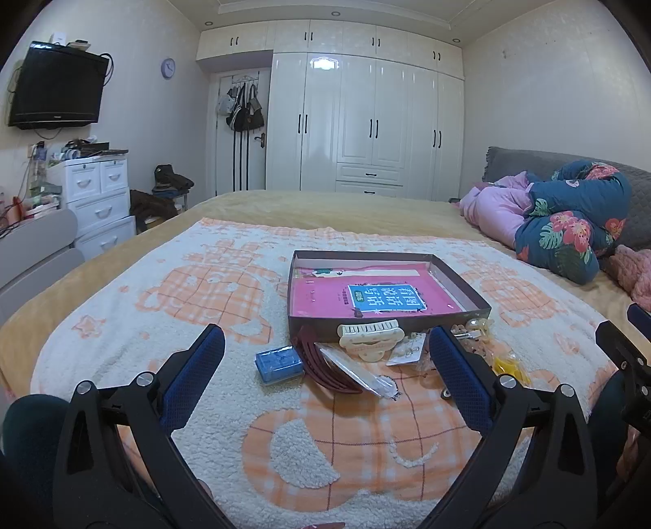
distance point (525, 173) to the blanket at (204, 293) ... 77.5in
the blue case distance to camera ... 8.9in
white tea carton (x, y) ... not in frame
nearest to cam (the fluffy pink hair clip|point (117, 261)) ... fluffy pink hair clip not visible
